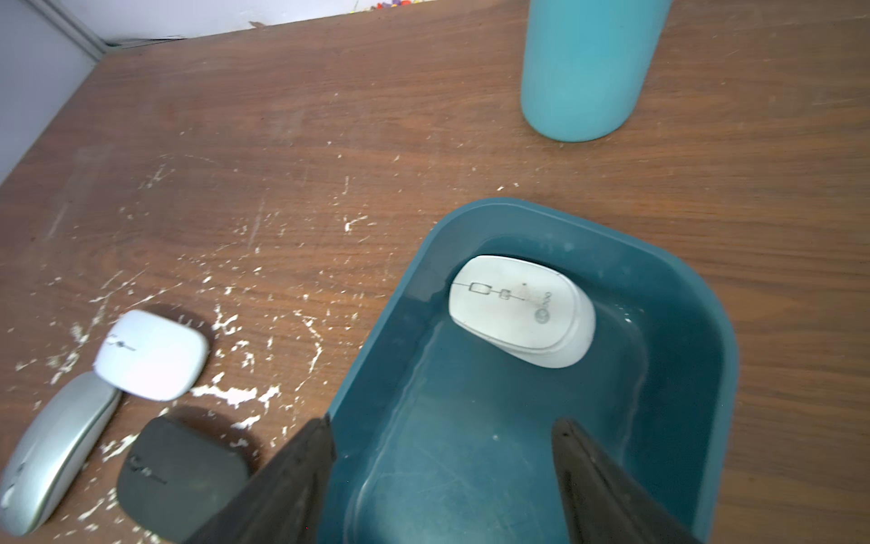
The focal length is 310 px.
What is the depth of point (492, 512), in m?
0.18
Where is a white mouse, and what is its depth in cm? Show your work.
Position in the image: (518, 304)
Endpoints: (457, 275), (592, 341)
Span in pixels = √((592 − 457)² + (341 − 275)²) = 150 px
Actual span ≈ 9.6 cm
Distance = focal length × actual span / span in pixels = 310 × 9.6 / 150 = 19.8 cm
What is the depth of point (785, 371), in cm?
18.3
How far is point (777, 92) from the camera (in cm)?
25.4
